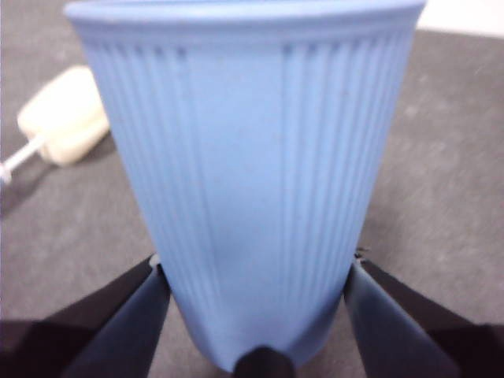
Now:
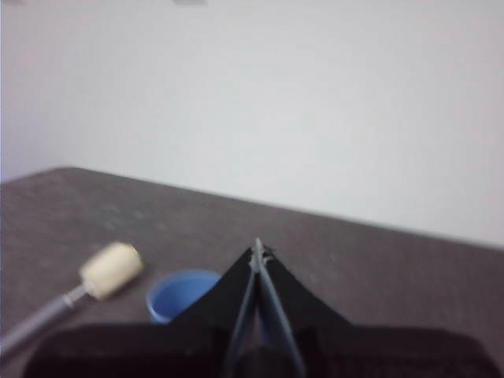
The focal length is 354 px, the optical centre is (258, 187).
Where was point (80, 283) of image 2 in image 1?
[27, 143]
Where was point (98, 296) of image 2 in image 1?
[58, 159]
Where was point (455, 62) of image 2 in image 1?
out of view
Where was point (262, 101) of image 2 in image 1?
out of view
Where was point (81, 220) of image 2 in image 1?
[15, 55]
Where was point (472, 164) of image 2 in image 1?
out of view
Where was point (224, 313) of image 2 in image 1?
on the gripper
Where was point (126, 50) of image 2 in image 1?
out of view
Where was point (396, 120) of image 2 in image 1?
out of view
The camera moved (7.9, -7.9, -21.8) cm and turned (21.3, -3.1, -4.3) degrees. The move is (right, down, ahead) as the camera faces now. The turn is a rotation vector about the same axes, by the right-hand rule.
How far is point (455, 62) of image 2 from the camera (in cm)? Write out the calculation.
Same point in image 1: out of view, so can't triangulate
Estimated depth ≈ 62.6 cm
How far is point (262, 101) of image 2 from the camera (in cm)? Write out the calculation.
Same point in image 1: out of view, so can't triangulate
Estimated depth ≈ 78.1 cm
